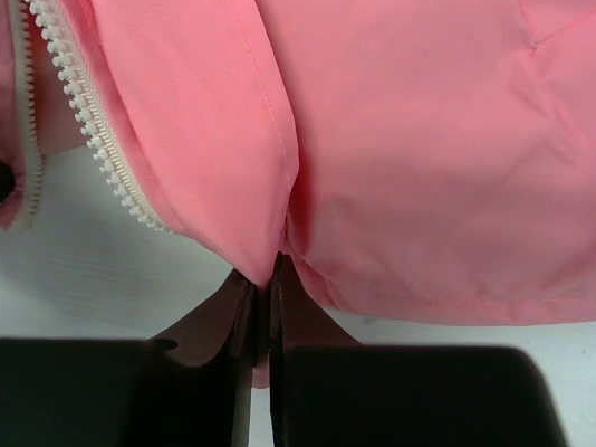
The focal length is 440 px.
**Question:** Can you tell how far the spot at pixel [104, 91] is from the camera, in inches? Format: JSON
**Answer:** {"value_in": 5.7}

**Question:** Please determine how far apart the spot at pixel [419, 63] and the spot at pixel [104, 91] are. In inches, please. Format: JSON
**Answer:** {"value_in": 4.3}

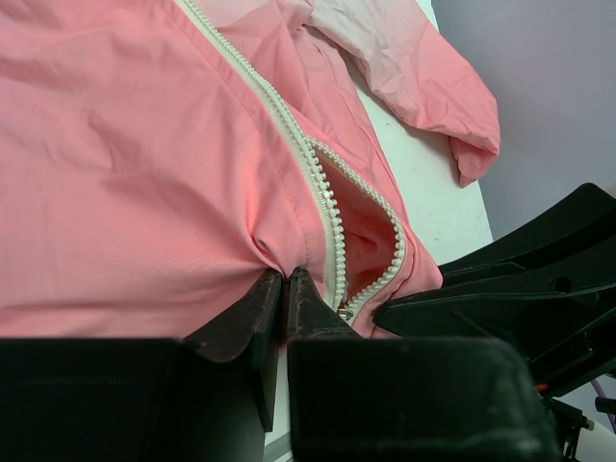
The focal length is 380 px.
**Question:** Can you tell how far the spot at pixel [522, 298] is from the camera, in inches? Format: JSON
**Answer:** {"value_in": 6.5}

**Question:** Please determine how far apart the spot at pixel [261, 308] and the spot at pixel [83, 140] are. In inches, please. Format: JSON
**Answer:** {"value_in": 6.1}

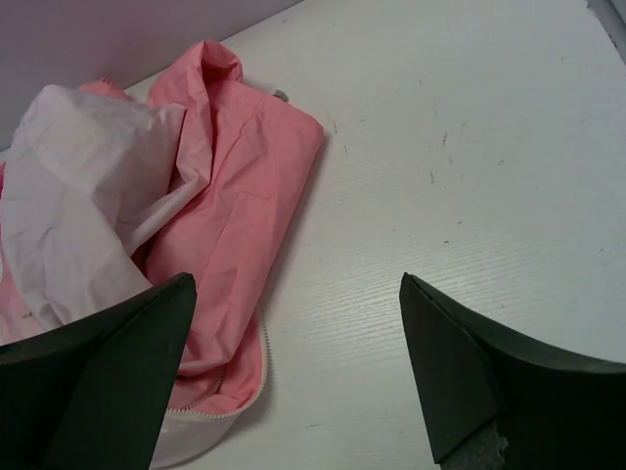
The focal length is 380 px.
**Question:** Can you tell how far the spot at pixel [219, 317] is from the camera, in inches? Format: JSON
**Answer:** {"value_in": 15.1}

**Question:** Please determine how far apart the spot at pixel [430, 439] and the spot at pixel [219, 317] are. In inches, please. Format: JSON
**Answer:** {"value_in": 11.7}

